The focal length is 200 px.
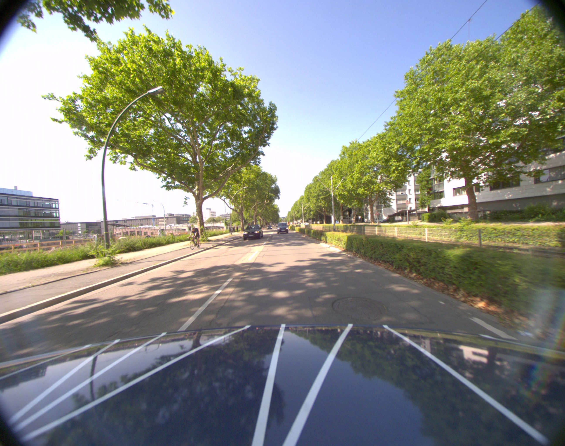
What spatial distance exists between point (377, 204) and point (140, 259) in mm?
68990

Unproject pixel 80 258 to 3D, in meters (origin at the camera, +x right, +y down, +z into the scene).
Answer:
(-11.67, 1.88, 11.38)

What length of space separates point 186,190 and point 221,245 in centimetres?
908

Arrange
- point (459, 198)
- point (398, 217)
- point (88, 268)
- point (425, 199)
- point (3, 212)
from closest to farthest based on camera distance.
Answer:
point (88, 268) < point (459, 198) < point (398, 217) < point (425, 199) < point (3, 212)

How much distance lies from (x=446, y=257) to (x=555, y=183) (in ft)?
119

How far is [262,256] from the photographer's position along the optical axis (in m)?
10.4

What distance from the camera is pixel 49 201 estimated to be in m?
78.8

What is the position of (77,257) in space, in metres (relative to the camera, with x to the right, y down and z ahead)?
(-11.72, 1.84, 11.31)

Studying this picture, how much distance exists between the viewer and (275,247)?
45.2ft

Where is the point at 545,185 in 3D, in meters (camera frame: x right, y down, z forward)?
(32.94, -5.02, 24.93)

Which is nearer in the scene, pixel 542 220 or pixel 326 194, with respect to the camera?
pixel 542 220

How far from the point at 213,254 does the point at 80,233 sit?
948 cm

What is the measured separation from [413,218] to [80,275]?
5048 centimetres

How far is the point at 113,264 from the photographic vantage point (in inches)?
387

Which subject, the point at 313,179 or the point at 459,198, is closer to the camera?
the point at 459,198

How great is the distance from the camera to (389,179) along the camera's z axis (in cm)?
3997

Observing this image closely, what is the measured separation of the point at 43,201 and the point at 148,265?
110 meters

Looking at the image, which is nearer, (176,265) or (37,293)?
(37,293)

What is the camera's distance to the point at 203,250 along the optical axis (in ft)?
48.3

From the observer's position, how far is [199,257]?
12.2 metres

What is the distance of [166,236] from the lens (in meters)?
21.9

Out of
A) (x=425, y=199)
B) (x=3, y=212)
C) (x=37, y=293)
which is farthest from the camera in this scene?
(x=3, y=212)

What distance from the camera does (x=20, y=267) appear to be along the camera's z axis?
8.94m
